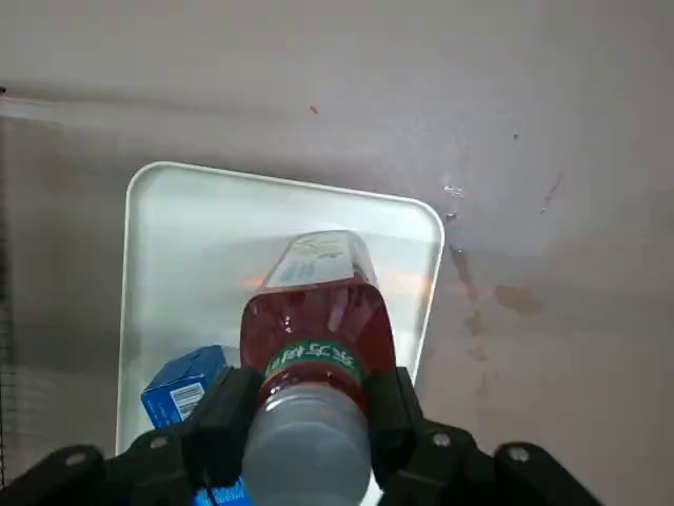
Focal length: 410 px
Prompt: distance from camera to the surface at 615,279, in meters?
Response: about 0.362 m

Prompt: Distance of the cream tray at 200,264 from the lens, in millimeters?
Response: about 354 mm

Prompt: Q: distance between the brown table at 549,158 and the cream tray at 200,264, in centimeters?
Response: about 31.0 cm

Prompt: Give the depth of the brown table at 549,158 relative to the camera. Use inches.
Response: about 13.3 in

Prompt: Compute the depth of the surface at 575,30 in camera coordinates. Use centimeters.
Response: about 31.9 cm

